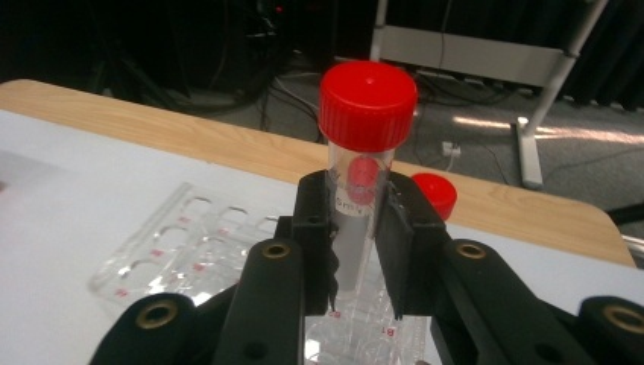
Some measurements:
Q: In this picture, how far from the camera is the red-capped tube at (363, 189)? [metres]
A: Roughly 0.07 meters
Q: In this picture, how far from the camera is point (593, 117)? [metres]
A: Roughly 1.66 meters
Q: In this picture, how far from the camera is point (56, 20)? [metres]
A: Roughly 1.19 meters
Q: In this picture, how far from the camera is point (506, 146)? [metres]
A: Roughly 1.45 meters
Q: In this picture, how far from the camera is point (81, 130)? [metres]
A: Roughly 0.41 meters
